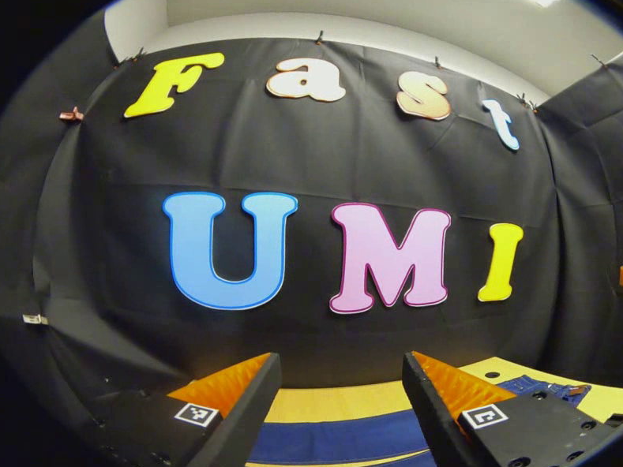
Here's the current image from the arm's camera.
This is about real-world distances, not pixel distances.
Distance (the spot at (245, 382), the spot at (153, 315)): 62.0 centimeters.
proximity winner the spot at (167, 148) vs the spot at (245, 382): The spot at (245, 382).
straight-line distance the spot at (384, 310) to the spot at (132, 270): 68.1 centimeters.
